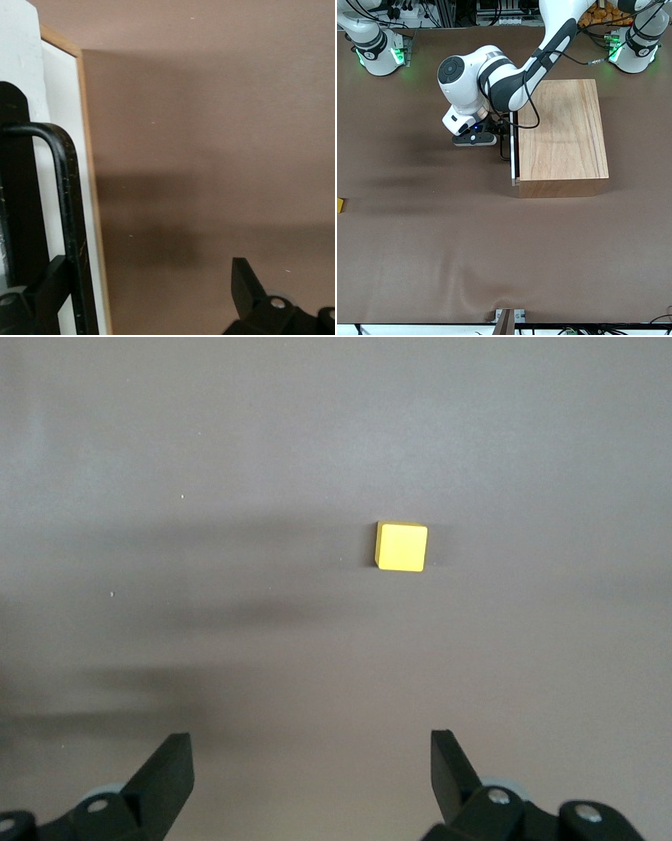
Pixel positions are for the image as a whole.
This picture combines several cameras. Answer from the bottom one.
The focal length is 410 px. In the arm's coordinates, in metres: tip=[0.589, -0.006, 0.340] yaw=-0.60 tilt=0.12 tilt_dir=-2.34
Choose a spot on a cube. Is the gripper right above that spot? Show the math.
Cube: pixel (401, 545)
Where the gripper would land: (332, 574)
Error right in the image ≈ 0.077 m
Error up in the image ≈ 0.039 m
Image right, in the arm's axes = (cos(yaw), sin(yaw)) = (cos(-0.60), sin(-0.60)) = (0.825, -0.565)
Image up, in the arm's axes = (-sin(yaw), cos(yaw)) = (0.565, 0.825)
Move = error right × image right + error up × image up = 0.077 × (0.825, -0.565) + 0.039 × (0.565, 0.825) = (0.086, -0.011) m
Target = tip + move = (0.589, -0.006) + (0.086, -0.011) = (0.675, -0.017) m
Distance to move = √(0.086² + (-0.011)²) = 0.087 m
Lined up (within 0.02 m)? 0.087 ≥ 0.02, so no
